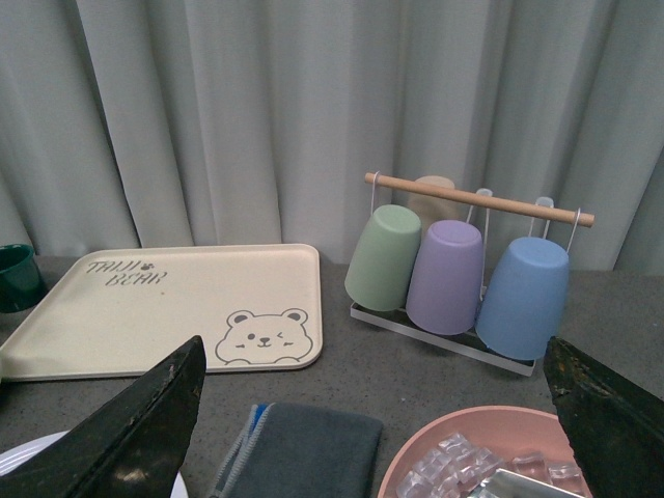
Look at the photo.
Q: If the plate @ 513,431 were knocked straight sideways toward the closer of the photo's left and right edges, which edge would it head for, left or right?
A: right
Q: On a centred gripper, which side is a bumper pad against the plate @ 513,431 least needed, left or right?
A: left
